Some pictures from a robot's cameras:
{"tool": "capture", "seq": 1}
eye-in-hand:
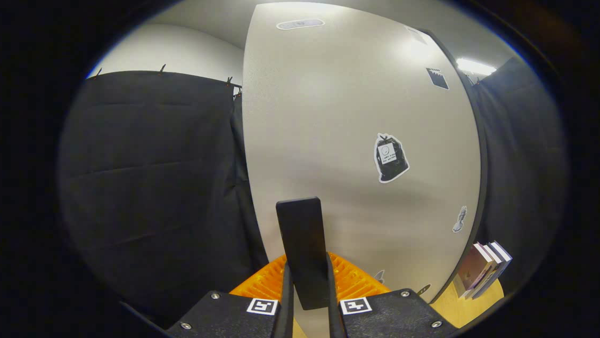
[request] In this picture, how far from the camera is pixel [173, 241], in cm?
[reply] approx. 69.0 centimeters
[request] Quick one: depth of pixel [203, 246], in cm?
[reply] approx. 87.9 centimeters
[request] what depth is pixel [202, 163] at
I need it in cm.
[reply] approx. 100.6 centimeters
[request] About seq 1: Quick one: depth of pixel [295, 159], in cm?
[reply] approx. 15.2 centimeters
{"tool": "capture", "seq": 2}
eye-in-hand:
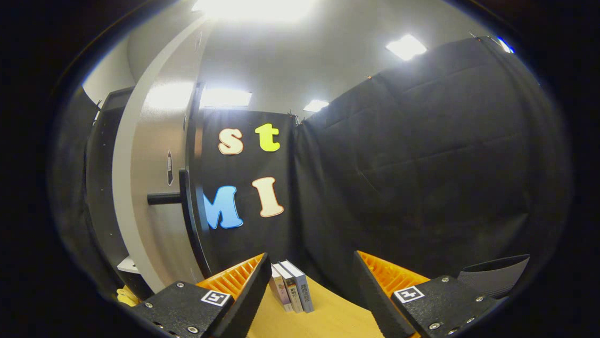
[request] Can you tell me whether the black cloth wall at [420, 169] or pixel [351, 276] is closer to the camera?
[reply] the black cloth wall at [420, 169]
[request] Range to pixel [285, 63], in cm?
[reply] approx. 191.2 centimeters
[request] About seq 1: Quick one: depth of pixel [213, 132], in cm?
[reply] approx. 110.0 centimeters
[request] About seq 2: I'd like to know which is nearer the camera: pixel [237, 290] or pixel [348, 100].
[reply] pixel [237, 290]
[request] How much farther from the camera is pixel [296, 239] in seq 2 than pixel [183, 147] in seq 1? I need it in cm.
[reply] 21.4 centimeters
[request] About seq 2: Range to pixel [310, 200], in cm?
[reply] approx. 117.9 centimeters
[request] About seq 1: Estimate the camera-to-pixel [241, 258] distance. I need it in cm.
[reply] approx. 103.6 centimeters
